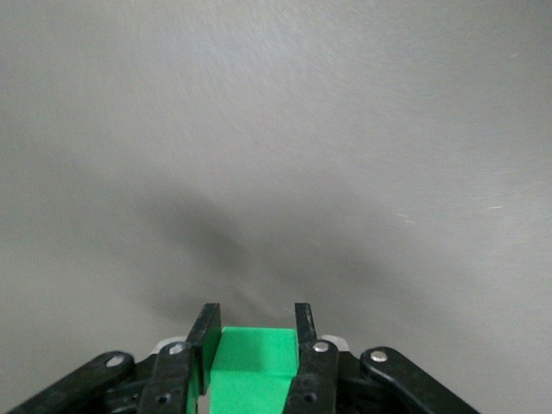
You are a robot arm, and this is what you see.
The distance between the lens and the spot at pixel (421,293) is 0.197 meters.
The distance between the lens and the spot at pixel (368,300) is 0.199 meters.
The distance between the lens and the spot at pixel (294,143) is 0.180 meters.
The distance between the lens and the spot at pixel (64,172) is 0.186 meters.
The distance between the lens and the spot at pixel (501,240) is 0.189 meters.
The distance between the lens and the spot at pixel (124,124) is 0.180 meters.
